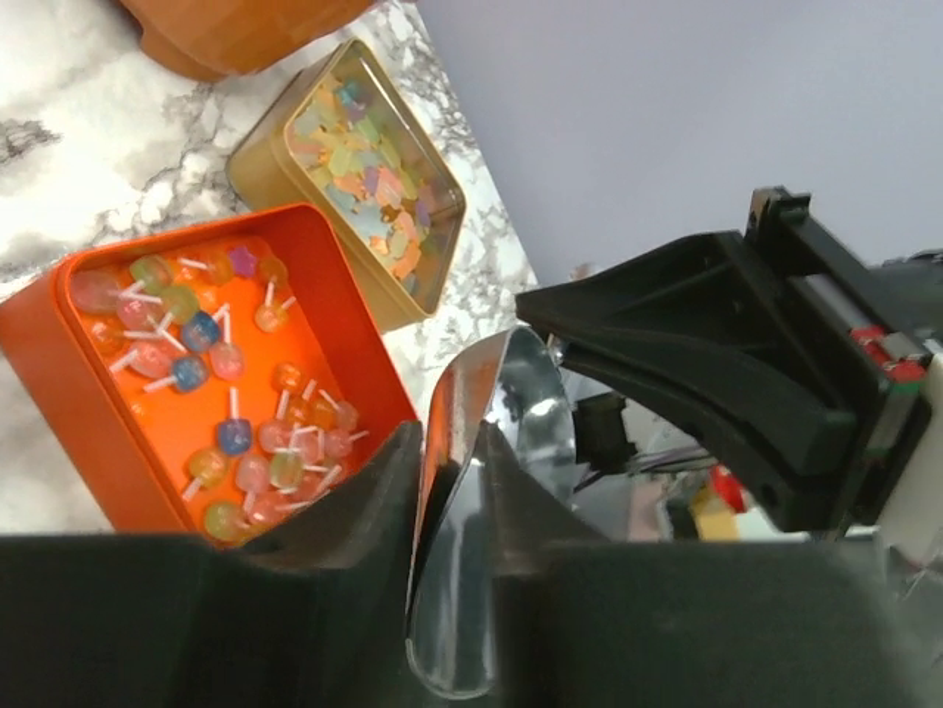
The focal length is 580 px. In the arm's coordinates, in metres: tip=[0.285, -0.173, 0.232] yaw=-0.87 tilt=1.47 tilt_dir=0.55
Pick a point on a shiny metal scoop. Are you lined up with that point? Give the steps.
Shiny metal scoop: pixel (503, 382)
Going straight down, the gripper lands at: (450, 433)
Offset right in the picture ≈ 0.012 m
Offset up in the picture ≈ 0.017 m
Picture right, in the arm's axes = (cos(yaw), sin(yaw)) = (cos(-0.87), sin(-0.87)) = (0.645, -0.764)
Picture up, in the arm's axes = (-sin(yaw), cos(yaw)) = (0.764, 0.645)
Move = offset right × picture right + offset up × picture up = 0.012 × (0.645, -0.764) + 0.017 × (0.764, 0.645) = (0.021, 0.002) m
Goal = tip + move = (0.285, -0.173) + (0.021, 0.002) = (0.306, -0.171) m
Length of the move = √(0.021² + 0.002²) = 0.021 m
Lined up (within 0.02 m)? 0.021 ≥ 0.02, so no
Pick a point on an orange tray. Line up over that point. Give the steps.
Orange tray: pixel (128, 438)
Going straight down, the gripper lands at: (450, 433)
Offset right in the picture ≈ -0.004 m
Offset up in the picture ≈ 0.034 m
Picture right, in the arm's axes = (cos(yaw), sin(yaw)) = (cos(-0.87), sin(-0.87)) = (0.645, -0.764)
Picture up, in the arm's axes = (-sin(yaw), cos(yaw)) = (0.764, 0.645)
Move = offset right × picture right + offset up × picture up = -0.004 × (0.645, -0.764) + 0.034 × (0.764, 0.645) = (0.023, 0.025) m
Goal = tip + move = (0.285, -0.173) + (0.023, 0.025) = (0.308, -0.148) m
Length of the move = √(0.023² + 0.025²) = 0.034 m
Lined up before the move (within 0.02 m)? 0.034 ≥ 0.02, so no
